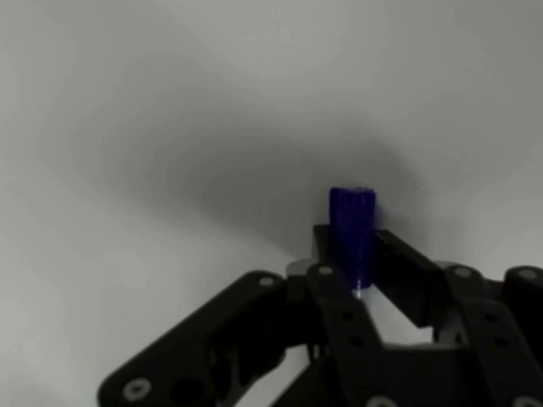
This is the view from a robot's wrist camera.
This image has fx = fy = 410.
Looking through the camera, the spot at pixel [228, 228] is about 175 mm away.
Seen from the camera, the marker seen at [352, 234] lies at a depth of 155 mm.
The spot at pixel [189, 135] lies at roughly 166 mm from the camera.
The 3D distance between the marker seen at [352, 234] and the spot at pixel [228, 228] comes to 53 mm.
Relative to the camera, the spot at pixel [516, 18] sits at a depth of 147 mm.
From the lens, the spot at pixel [471, 40] is about 150 mm away.
